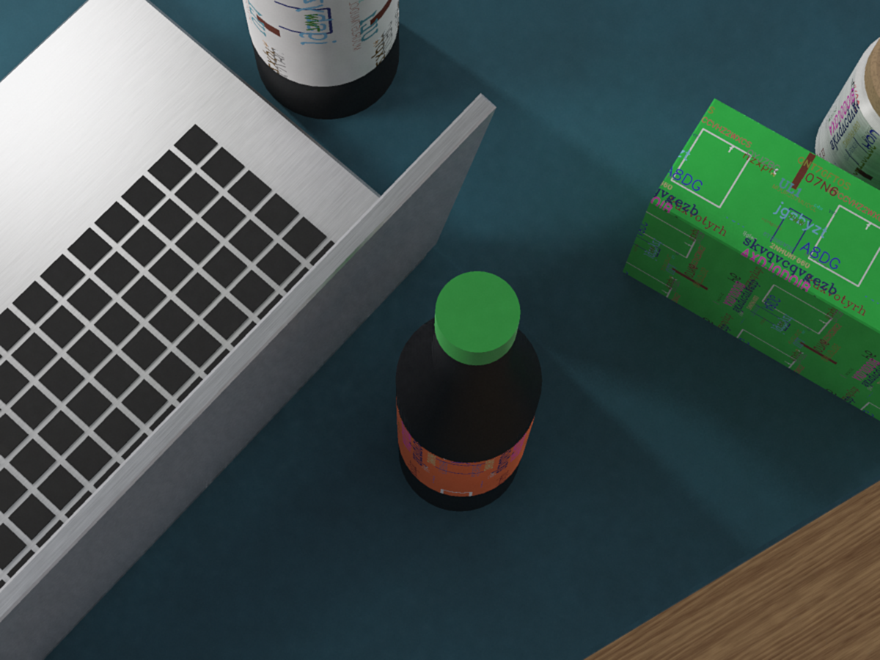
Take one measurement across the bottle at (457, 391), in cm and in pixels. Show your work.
Physical size ≈ 5.9 cm
Endpoints: (396, 393), (541, 389)
Size in pixels = √((541 - 396)² + (393 - 389)²) = 145 px
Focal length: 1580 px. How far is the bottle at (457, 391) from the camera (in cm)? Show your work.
Depth = focal length · physical size / size in pixels = 1580 · 5.9 / 145 = 64.3 cm
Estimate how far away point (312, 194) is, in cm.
80.2
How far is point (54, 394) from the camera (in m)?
0.769
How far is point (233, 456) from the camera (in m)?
0.763
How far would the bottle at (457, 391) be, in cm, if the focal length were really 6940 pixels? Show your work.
Depth = focal length · physical size / size in pixels = 6940 · 5.9 / 145 = 282.4 cm
